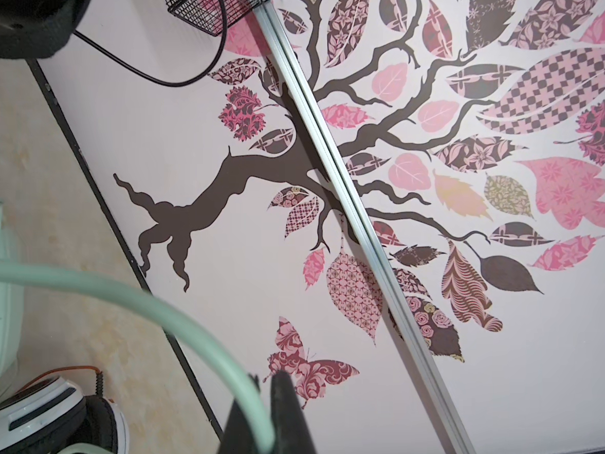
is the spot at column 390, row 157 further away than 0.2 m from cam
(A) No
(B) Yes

(B)

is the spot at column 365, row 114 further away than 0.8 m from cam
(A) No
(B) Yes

(A)

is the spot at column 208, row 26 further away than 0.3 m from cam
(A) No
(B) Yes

(B)

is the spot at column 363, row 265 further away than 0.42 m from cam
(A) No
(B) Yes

(B)

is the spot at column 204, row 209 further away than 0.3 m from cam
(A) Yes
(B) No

(A)

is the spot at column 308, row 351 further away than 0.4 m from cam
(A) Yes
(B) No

(A)

